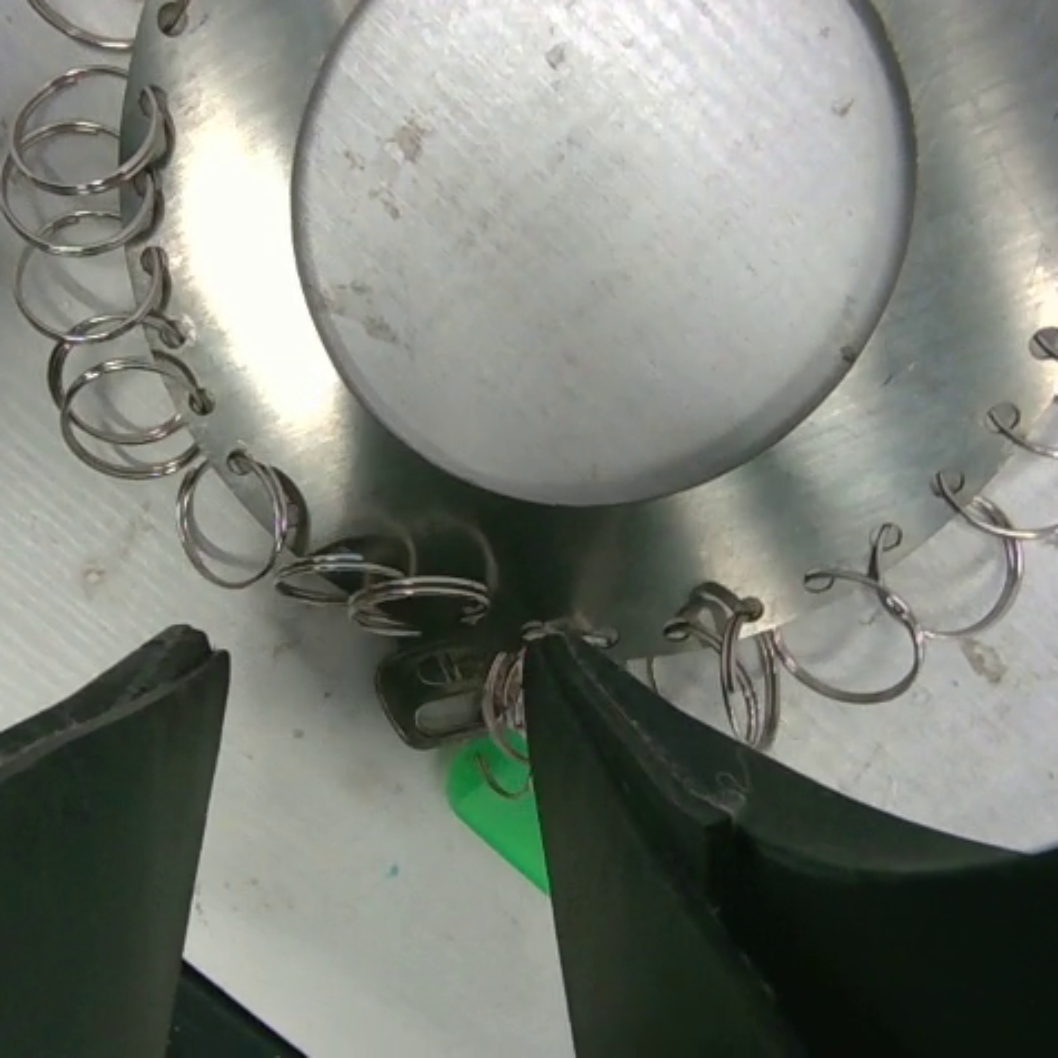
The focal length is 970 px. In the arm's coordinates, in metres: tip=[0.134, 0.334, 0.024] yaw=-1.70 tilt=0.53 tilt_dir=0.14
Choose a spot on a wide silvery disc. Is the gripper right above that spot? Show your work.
Wide silvery disc: pixel (621, 278)
Going straight down, the gripper lands at: (385, 596)
Gap right in the image ~ 0.034 m
Gap up in the image ~ 0.053 m
Image right, in the arm's axes = (cos(yaw), sin(yaw)) = (cos(-1.70), sin(-1.70)) = (-0.129, -0.992)
Image up, in the arm's axes = (-sin(yaw), cos(yaw)) = (0.992, -0.129)
Move = gap right * image right + gap up * image up = 0.034 * (-0.129, -0.992) + 0.053 * (0.992, -0.129) = (0.048, -0.041) m
Target = tip + move = (0.134, 0.334) + (0.048, -0.041) = (0.182, 0.293) m
Length of the move = sqrt(0.048**2 + (-0.041)**2) = 0.063 m
Lined up (within 0.02 m)? 0.063 >= 0.02, so no
